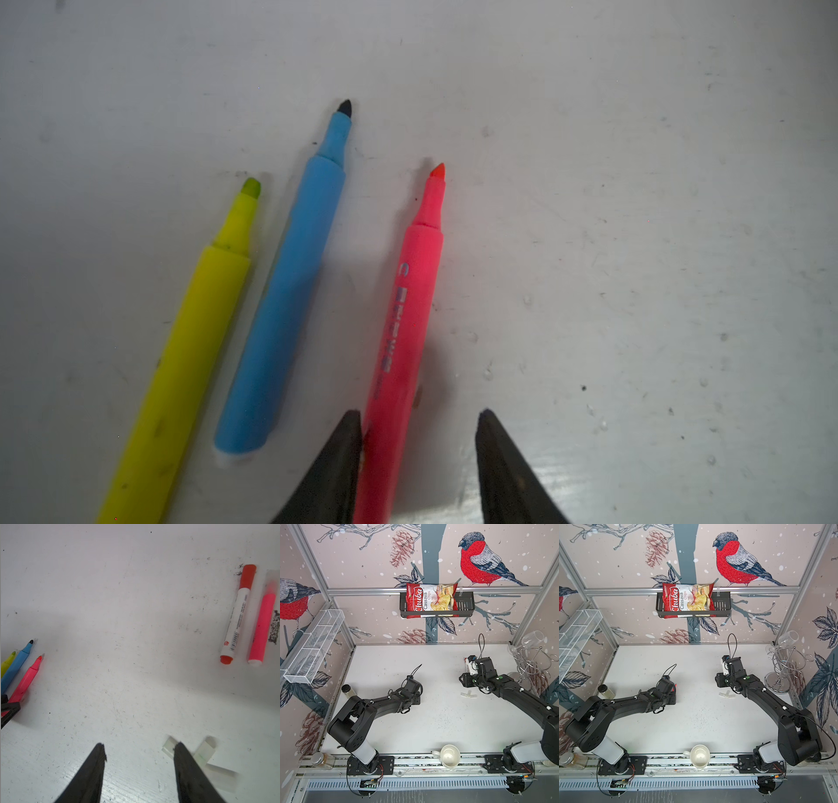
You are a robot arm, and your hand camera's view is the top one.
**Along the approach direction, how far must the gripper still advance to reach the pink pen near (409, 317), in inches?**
roughly 0.9 inches

